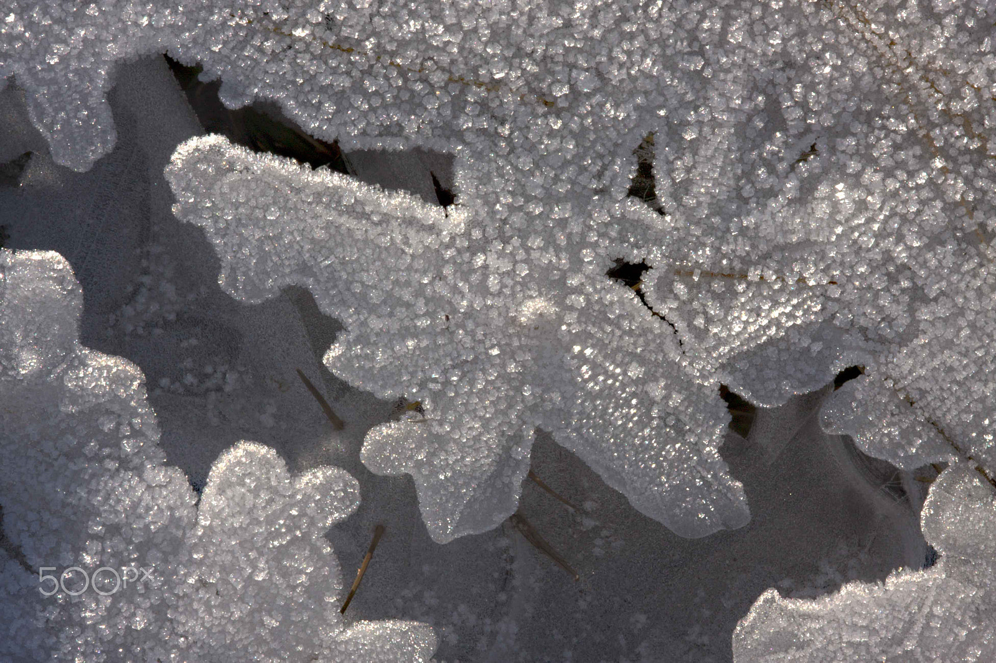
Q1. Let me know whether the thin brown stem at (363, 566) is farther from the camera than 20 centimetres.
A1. No

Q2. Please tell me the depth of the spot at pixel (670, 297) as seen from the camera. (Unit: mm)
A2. About 90 millimetres from the camera.

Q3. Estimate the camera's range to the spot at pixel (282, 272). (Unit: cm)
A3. Close to 9.1 centimetres.

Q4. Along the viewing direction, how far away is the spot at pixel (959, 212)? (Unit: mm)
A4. Depth: 88 millimetres.

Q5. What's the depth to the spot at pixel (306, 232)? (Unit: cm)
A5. It's roughly 9.0 centimetres from the lens.

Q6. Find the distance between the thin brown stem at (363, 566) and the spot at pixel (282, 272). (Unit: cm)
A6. Best guess: 4.1 centimetres.

